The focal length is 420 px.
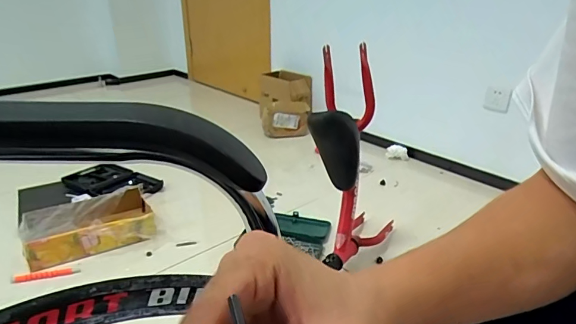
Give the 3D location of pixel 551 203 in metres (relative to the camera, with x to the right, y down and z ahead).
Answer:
(0.196, 0.031, 0.309)

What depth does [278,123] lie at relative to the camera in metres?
1.97

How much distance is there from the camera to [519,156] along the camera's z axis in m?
1.51

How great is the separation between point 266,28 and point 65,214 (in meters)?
1.53

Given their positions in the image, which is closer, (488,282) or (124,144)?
(488,282)

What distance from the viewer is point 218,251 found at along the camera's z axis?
124.2cm

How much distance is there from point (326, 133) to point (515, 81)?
3.044 feet

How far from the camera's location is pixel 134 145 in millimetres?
303

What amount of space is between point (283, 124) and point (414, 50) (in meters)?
0.68

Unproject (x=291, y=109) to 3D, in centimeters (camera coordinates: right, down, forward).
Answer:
(1.9, -25.2, 201.3)

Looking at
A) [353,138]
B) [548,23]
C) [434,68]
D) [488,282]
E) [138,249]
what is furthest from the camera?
[434,68]

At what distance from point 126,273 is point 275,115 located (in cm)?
99.4

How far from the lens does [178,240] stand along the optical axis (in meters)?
1.26

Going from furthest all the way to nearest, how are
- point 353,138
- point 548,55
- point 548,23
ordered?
point 548,23 > point 353,138 > point 548,55

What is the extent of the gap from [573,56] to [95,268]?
1213mm

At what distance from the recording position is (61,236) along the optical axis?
1128mm

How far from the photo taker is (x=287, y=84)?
81.26 inches

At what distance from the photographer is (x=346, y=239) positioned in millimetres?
1092

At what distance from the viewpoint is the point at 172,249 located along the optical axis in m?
1.23

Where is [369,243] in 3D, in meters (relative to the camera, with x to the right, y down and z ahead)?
(0.232, 0.232, 1.188)

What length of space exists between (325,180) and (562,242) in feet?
4.26

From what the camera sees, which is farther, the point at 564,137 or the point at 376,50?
the point at 376,50

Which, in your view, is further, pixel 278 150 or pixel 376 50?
pixel 278 150
